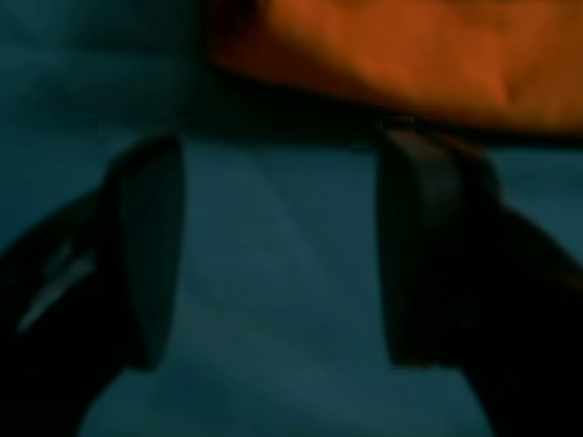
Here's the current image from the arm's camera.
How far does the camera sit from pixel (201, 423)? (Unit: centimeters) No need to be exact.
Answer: 17 cm
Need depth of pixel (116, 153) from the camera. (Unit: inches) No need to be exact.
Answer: 7 in
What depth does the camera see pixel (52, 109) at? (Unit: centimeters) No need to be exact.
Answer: 16 cm
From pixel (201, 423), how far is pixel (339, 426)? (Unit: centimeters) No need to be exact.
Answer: 5 cm
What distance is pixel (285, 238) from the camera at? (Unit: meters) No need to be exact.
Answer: 0.18 m
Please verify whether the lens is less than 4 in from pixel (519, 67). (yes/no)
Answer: no
